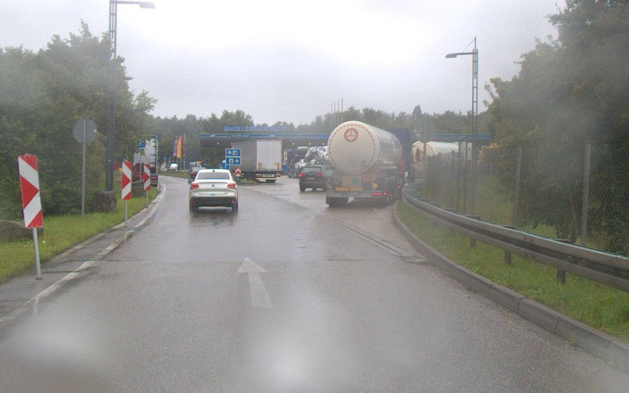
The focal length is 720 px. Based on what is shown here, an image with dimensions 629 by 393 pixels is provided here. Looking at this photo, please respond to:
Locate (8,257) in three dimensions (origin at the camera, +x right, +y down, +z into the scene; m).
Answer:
(-5.09, 0.96, 11.81)

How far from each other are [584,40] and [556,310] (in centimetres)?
1046

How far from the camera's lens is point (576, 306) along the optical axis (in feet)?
25.4

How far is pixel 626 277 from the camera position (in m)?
7.03

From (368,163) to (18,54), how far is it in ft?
43.5

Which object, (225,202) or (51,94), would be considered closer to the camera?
(51,94)

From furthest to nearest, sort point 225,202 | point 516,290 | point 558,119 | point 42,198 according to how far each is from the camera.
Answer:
1. point 225,202
2. point 558,119
3. point 42,198
4. point 516,290

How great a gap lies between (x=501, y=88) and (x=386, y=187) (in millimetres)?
6231

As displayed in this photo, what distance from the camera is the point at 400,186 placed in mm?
29015

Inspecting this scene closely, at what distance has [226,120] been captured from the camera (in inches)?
2762

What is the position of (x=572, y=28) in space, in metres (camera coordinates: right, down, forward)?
(5.95, -3.69, 16.84)

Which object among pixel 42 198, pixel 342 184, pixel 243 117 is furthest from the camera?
pixel 243 117

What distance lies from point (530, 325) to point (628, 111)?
8.73 metres

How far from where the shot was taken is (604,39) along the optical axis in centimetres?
1680

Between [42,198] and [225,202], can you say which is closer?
[42,198]

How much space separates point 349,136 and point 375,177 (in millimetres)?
2627

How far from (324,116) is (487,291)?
1935 cm

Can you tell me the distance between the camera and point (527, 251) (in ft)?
31.0

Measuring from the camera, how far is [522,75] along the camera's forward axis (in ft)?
96.2

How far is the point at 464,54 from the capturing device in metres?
45.7

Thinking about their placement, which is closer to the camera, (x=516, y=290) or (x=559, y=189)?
(x=516, y=290)

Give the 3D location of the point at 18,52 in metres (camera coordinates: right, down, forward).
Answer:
(-9.90, -4.60, 23.56)

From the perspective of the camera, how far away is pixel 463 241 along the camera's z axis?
13685 mm
